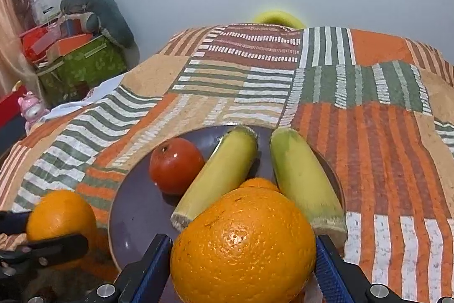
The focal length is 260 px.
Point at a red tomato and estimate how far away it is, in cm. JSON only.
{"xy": [177, 160], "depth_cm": 20.3}
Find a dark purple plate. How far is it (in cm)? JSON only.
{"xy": [139, 215], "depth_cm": 21.2}
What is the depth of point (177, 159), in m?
0.20
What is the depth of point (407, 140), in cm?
25.3
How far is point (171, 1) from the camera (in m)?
1.15
